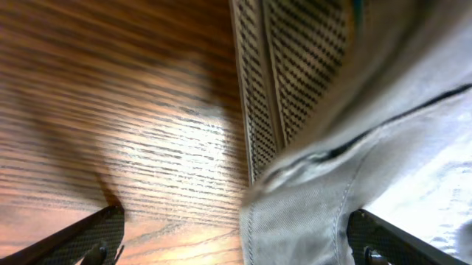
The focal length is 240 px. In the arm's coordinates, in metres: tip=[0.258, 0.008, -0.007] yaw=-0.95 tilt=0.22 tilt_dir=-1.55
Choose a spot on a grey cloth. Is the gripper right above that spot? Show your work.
Grey cloth: pixel (379, 146)
Going straight down, the gripper lands at: (231, 200)
Offset right in the image ~ 0.058 m
Offset up in the image ~ 0.025 m
Image right, in the arm's axes = (cos(yaw), sin(yaw)) = (cos(-0.95), sin(-0.95)) = (0.582, -0.813)
Image up, in the arm's axes = (-sin(yaw), cos(yaw)) = (0.813, 0.582)
Move = offset right * image right + offset up * image up = 0.058 * (0.582, -0.813) + 0.025 * (0.813, 0.582) = (0.054, -0.033) m
New position = tip + move = (0.258, 0.008) + (0.054, -0.033) = (0.312, -0.025) m
Distance to move = sqrt(0.054**2 + (-0.033)**2) = 0.063 m
Lined up (within 0.02 m)? 0.063 >= 0.02, so no
